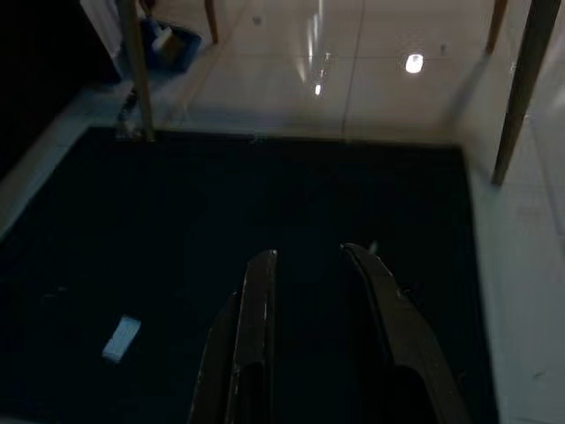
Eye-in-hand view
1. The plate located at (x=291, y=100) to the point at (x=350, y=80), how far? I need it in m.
Not visible.
2. Find a pale scrap and give the pixel.
(x=122, y=337)
